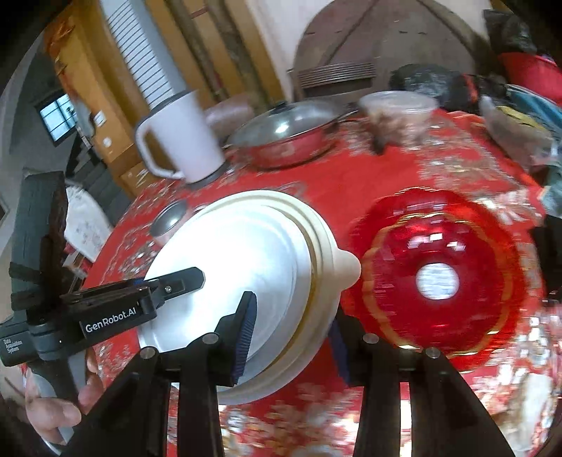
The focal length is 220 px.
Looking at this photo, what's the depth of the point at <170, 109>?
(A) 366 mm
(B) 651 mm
(A) 366 mm
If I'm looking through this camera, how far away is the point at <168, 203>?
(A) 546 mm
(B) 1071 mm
(A) 546 mm
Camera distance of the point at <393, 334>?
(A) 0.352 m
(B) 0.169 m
(B) 0.169 m
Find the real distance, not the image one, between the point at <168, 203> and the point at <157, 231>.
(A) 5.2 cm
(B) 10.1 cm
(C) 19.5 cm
(C) 19.5 cm
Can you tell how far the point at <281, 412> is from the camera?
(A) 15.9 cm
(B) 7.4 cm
(A) 15.9 cm
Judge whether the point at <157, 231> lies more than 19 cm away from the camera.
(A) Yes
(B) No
(A) Yes
